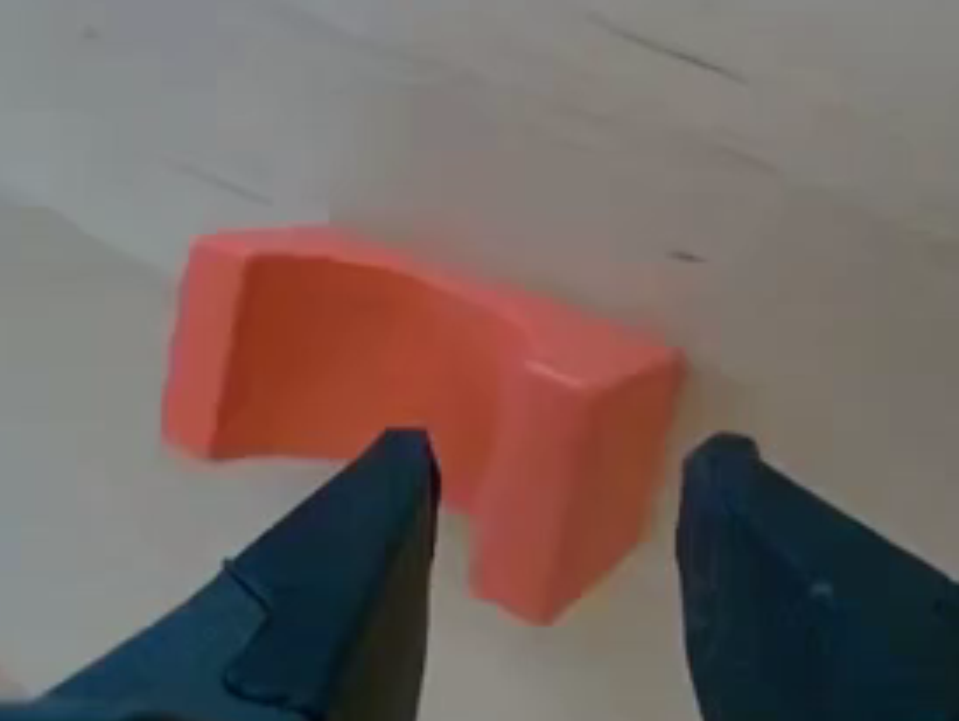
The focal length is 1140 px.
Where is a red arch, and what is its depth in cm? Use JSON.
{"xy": [414, 397], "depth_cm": 15.7}
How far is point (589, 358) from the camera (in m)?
0.139
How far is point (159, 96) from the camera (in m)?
0.200
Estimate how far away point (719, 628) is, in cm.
8.9
